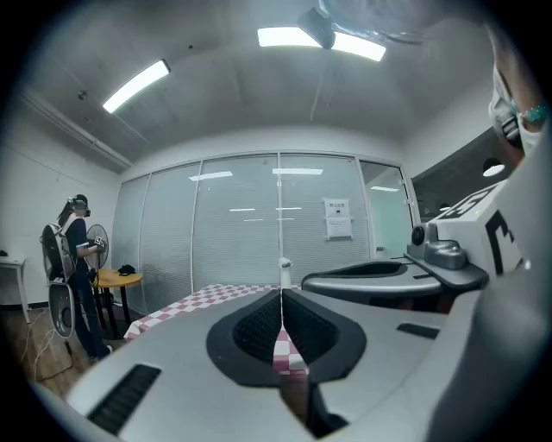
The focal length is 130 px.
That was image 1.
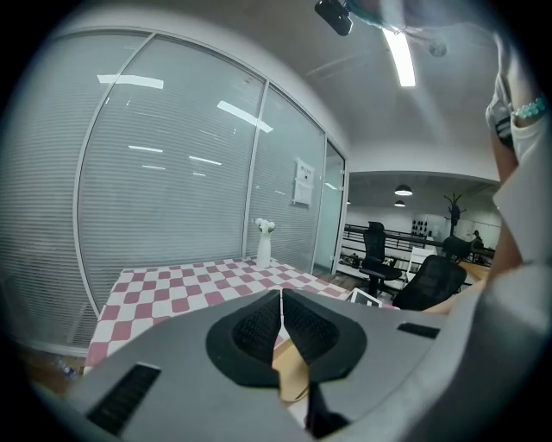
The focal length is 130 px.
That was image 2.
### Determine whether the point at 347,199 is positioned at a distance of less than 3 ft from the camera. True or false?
False.

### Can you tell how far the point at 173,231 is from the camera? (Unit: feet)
2.1 ft.

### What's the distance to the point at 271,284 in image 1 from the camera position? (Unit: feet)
4.4 ft.

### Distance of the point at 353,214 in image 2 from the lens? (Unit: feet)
12.6 ft.

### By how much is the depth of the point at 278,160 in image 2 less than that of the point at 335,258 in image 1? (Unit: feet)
0.9 ft.

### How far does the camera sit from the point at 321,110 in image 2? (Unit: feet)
4.9 ft.

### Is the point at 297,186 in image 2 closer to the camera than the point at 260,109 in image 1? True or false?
True.

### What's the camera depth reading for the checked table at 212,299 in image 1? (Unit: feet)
2.9 ft.

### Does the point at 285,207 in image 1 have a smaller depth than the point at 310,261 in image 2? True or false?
True.

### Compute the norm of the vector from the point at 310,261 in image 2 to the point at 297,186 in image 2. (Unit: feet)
3.4 ft.

